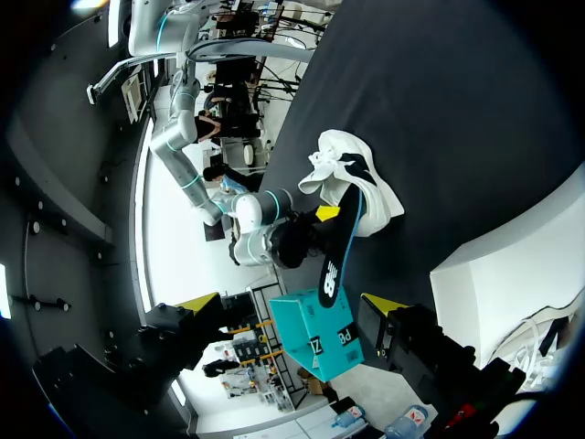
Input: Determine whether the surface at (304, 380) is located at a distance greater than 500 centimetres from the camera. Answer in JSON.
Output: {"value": false}
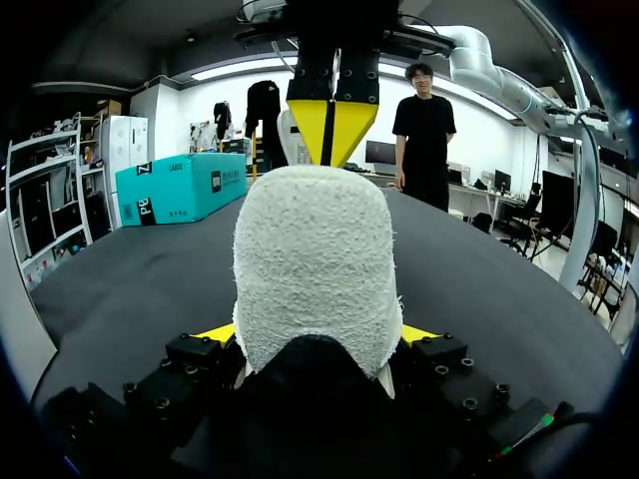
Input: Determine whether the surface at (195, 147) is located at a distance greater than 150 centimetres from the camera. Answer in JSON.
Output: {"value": true}
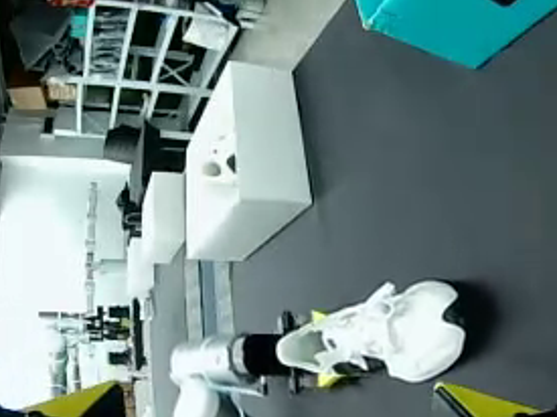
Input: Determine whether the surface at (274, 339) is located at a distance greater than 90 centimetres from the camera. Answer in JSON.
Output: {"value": false}
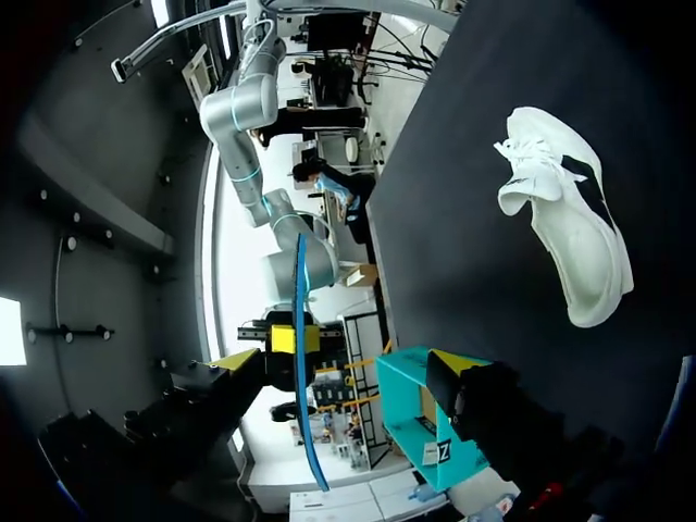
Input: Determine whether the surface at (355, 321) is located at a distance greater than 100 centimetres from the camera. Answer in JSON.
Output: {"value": true}
